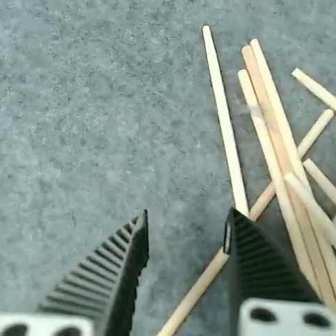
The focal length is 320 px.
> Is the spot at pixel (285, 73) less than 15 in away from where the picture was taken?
yes
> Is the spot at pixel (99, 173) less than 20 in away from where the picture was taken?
yes
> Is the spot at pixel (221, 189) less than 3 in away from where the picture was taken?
no
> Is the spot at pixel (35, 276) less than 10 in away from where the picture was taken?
yes
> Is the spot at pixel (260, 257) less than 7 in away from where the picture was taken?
yes
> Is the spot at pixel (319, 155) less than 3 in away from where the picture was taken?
no
